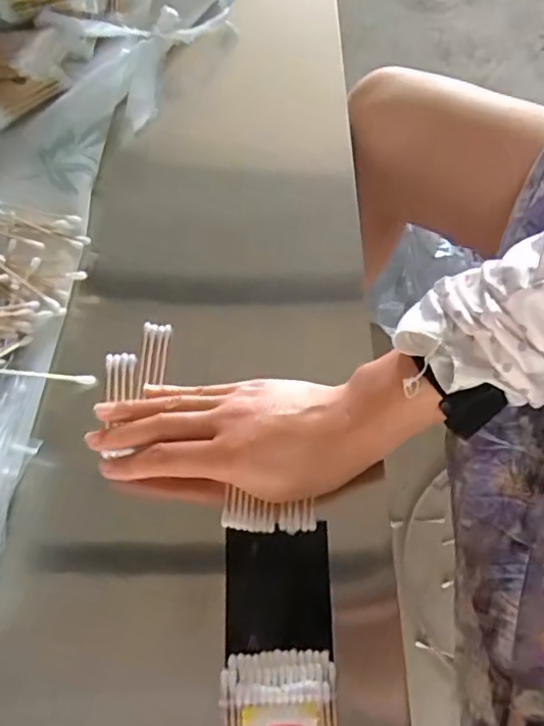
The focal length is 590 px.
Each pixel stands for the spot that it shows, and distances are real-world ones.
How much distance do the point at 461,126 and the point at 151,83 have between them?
0.831ft

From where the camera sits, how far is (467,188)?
0.481 m

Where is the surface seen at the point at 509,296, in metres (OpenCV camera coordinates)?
(0.114, -0.031, 0.283)

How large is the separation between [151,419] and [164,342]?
0.263ft

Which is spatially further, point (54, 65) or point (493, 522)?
point (54, 65)

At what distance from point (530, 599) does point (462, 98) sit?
1.272 ft

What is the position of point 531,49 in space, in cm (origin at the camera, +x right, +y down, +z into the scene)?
(58.0, -69.6, 135.8)

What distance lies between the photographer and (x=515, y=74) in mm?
1336

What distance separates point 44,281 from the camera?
1.390 feet

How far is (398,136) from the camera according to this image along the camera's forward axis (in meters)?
0.493

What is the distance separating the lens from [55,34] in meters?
0.521

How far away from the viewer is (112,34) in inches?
19.98

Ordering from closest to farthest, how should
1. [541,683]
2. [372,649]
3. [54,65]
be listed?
[541,683]
[54,65]
[372,649]

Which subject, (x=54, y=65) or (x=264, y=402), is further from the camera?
(x=54, y=65)

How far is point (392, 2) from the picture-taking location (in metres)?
1.357

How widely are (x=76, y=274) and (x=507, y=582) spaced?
35.3 centimetres

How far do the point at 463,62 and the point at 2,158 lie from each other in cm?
116.1

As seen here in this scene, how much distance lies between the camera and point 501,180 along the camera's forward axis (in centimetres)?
47.1

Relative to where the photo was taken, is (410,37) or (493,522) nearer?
(493,522)

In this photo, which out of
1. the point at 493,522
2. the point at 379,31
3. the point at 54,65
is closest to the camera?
the point at 493,522

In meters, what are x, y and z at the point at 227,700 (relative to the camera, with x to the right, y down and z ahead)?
(-0.024, 0.179, 0.302)

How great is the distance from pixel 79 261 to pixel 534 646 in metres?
0.382

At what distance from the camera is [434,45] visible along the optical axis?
1.326 m
